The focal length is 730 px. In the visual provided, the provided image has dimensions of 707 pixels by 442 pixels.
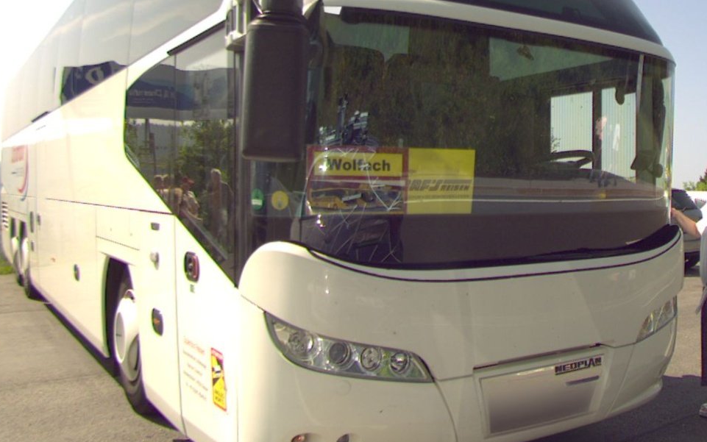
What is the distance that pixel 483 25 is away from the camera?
116 inches

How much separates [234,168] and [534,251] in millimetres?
1550

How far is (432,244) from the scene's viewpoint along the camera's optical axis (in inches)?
121

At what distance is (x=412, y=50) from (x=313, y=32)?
60 cm

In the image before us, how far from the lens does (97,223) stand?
5861 mm

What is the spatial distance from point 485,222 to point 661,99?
5.98 feet

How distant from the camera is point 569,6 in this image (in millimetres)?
3226

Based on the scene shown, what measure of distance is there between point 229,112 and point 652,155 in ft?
8.07

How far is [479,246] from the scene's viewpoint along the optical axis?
3127 mm

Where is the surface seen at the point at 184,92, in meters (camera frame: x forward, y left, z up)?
(4.55, 1.01, 0.76)

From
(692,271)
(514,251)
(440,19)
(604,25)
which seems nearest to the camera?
(440,19)

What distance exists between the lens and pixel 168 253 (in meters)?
4.11

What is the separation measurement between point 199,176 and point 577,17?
2.12 metres

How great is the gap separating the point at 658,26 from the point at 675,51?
1.09 feet

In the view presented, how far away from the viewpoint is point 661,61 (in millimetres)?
3636

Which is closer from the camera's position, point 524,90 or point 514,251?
point 514,251

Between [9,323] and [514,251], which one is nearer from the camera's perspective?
[514,251]

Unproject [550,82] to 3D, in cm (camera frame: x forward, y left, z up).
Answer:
(479, -133, 90)

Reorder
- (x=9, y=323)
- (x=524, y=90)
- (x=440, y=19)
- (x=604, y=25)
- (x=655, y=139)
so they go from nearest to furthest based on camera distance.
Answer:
(x=440, y=19) → (x=604, y=25) → (x=655, y=139) → (x=524, y=90) → (x=9, y=323)

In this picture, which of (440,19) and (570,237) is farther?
(570,237)

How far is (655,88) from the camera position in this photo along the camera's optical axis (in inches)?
161

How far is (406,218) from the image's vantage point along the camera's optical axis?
2959 millimetres

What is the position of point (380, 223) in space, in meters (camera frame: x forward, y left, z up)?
(2.94, -0.11, -0.01)
